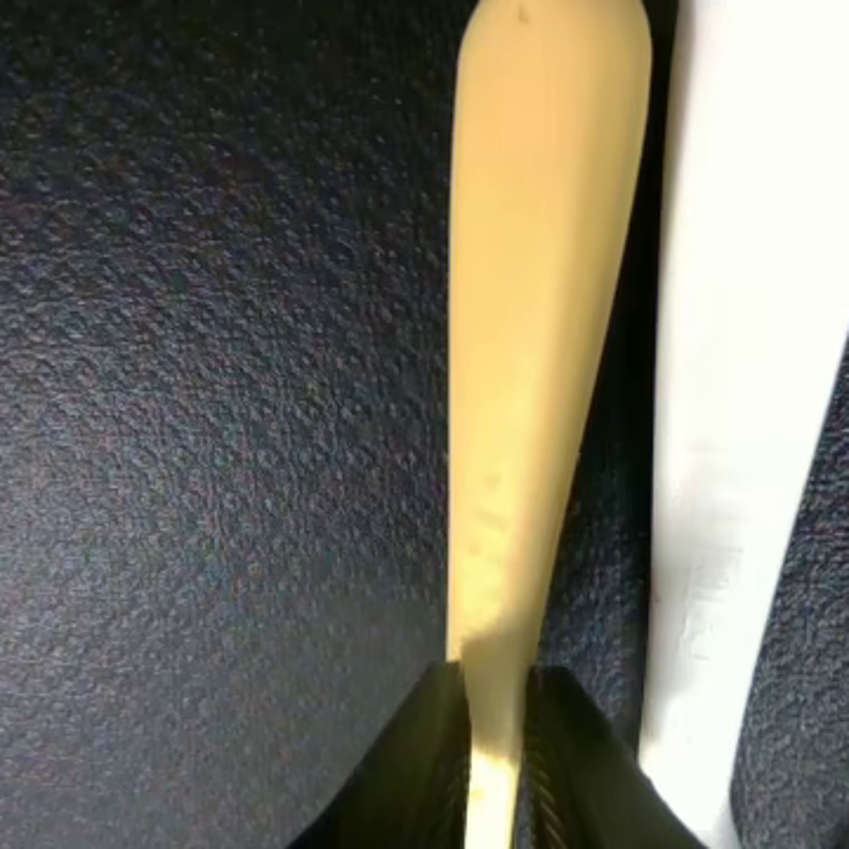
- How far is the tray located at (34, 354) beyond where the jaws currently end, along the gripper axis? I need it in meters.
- Roughly 0.032 meters.
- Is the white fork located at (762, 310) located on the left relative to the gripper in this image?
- No.
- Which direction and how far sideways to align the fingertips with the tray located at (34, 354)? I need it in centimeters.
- 6.7 centimeters to the left.
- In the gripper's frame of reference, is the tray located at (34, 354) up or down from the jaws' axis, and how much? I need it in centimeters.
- 3.4 centimeters up.
